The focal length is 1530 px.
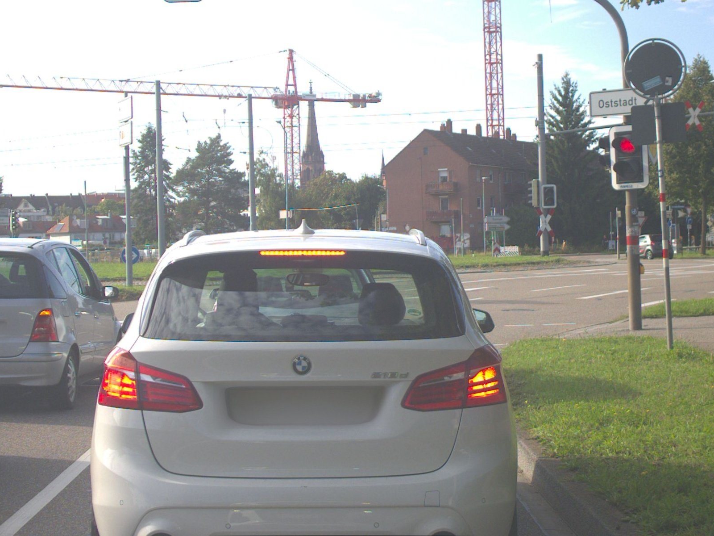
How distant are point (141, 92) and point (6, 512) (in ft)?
100

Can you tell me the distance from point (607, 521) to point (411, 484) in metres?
2.22

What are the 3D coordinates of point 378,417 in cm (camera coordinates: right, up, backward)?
(8, -57, -582)

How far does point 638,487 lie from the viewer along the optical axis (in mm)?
8169

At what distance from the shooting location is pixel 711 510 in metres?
7.57

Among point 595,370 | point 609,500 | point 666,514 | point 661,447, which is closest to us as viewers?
point 666,514

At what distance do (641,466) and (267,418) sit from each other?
392 cm

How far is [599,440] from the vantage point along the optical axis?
10325 mm

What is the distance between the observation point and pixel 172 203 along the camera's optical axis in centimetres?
7072

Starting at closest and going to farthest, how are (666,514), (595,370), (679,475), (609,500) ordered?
(666,514) < (609,500) < (679,475) < (595,370)

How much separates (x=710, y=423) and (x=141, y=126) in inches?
1127

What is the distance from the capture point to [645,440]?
395 inches

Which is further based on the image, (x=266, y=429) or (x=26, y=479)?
(x=26, y=479)

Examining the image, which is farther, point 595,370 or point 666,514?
point 595,370

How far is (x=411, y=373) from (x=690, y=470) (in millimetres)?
3449

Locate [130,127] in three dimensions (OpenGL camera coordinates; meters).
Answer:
(-5.78, 3.55, -38.81)

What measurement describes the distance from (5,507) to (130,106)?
101 feet

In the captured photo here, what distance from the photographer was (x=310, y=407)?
5.90 meters

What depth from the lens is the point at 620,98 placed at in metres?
23.8

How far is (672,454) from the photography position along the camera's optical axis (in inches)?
369

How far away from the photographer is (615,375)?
14469mm

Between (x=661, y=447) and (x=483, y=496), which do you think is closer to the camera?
(x=483, y=496)

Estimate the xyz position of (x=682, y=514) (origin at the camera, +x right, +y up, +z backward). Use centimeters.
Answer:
(158, -119, -747)
